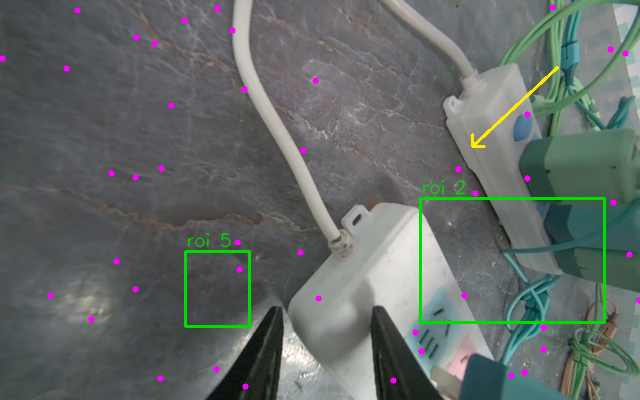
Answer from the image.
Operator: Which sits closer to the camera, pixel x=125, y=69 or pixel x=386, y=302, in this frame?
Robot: pixel x=125, y=69
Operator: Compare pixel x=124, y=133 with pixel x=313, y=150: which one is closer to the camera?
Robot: pixel x=124, y=133
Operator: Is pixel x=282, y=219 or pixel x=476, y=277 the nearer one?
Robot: pixel x=282, y=219
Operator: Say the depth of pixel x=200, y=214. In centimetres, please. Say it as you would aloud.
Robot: nine centimetres
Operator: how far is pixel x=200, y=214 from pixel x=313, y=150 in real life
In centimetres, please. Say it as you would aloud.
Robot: six centimetres
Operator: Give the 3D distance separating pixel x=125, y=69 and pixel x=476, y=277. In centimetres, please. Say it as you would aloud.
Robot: twenty-five centimetres
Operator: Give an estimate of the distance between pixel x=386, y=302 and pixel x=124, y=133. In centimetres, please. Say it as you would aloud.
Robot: twelve centimetres
